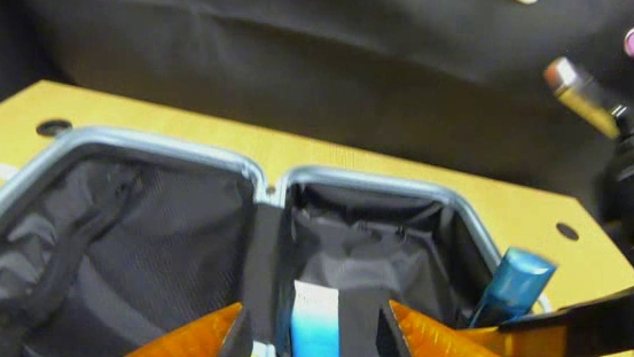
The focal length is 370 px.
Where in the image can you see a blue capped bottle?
(511,287)

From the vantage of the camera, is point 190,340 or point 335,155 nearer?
point 190,340

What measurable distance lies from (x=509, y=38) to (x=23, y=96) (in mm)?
772

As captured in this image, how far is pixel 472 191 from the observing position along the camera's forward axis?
557 millimetres

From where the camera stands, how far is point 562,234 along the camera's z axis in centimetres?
49.6

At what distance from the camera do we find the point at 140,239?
0.267 m

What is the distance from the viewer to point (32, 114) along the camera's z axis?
1.311 ft

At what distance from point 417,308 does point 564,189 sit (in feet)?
1.740

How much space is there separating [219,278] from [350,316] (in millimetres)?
115

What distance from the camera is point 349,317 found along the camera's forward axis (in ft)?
0.933

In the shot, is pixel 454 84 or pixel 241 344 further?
pixel 454 84

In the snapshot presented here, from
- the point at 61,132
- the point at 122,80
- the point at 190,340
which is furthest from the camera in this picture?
the point at 122,80

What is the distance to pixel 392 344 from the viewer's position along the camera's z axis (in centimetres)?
11.2

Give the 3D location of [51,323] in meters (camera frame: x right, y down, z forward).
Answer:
(-0.179, 0.114, 0.178)

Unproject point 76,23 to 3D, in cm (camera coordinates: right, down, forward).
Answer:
(-37.4, -26.1, 41.9)

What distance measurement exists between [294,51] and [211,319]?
1.408 feet

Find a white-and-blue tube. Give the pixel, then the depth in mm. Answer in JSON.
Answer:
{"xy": [313, 336], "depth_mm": 230}

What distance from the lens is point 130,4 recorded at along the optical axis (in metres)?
0.414

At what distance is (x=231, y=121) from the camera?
0.529 metres
